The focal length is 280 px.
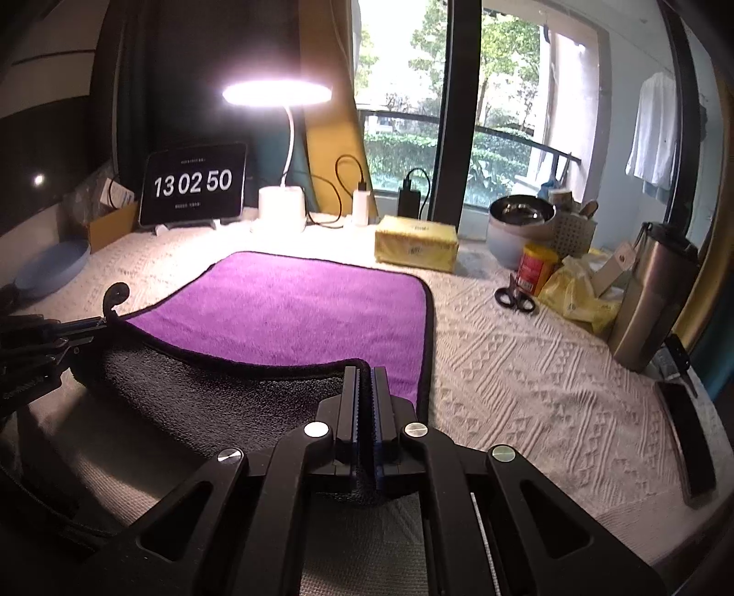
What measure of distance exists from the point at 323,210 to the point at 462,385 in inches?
18.70

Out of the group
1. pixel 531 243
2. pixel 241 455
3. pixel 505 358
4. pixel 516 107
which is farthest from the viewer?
pixel 516 107

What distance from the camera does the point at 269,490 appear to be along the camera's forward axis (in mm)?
52

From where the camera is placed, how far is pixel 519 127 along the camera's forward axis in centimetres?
194.0

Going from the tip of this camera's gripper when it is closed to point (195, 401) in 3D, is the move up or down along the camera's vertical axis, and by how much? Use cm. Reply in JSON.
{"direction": "down", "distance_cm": 2.8}

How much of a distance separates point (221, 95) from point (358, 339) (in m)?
0.61

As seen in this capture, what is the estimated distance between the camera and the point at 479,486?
61 mm

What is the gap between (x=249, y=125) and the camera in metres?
0.48

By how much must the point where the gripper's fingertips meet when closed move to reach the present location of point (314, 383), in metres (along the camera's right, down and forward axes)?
(-0.029, 0.012, 0.029)

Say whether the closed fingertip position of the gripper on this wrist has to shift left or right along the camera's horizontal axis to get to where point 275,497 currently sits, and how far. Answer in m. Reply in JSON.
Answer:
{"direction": "left", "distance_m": 0.021}

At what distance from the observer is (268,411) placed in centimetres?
14.7

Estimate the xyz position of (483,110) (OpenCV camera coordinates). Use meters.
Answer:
(1.050, -1.650, 1.892)

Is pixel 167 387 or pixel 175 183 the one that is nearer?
pixel 167 387

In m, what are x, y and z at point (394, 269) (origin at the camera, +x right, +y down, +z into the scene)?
(0.045, -0.043, 0.398)

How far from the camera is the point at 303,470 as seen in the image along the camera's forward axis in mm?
60

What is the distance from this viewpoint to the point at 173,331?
9.39 inches

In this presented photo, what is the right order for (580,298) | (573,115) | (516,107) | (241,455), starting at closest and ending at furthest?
(241,455) → (580,298) → (573,115) → (516,107)

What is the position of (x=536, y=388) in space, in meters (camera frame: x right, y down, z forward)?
(0.156, 0.079, 0.210)

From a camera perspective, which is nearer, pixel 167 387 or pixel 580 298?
pixel 167 387

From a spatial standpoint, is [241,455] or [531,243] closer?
[241,455]

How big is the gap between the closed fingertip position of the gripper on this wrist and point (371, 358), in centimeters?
10.8

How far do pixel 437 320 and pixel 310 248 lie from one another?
248 mm

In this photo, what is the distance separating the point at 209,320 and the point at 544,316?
1.305ft

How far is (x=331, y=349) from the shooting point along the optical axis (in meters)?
0.24

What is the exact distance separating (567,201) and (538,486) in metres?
0.51

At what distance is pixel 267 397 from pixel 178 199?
0.54 meters

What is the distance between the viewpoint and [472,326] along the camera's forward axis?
292 millimetres
